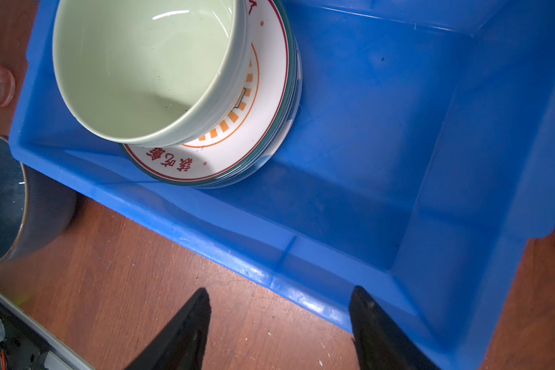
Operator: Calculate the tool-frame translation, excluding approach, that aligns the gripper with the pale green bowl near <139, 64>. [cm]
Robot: To center the pale green bowl near <139, 64> on the tool axis, the gripper moves 13.1 centimeters to the left and 9.1 centimeters up.
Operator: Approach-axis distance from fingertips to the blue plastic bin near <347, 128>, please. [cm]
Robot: About 14.2 centimeters.
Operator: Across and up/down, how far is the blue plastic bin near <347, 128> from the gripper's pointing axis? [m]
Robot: The gripper should go 0.070 meters to the right and 0.039 meters up.
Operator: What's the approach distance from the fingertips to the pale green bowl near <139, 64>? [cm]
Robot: Close to 16.6 centimeters.
